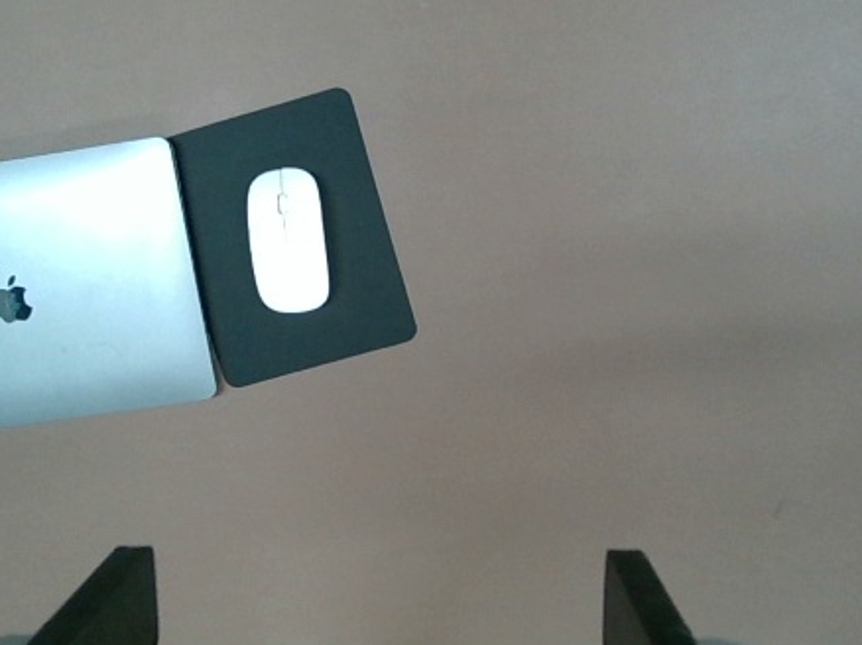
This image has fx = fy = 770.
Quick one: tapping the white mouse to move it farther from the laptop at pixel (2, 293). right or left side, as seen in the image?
Left.
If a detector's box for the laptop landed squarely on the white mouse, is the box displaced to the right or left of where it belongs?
Right.
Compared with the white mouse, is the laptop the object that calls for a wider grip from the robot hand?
Yes.
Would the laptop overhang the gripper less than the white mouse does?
No.
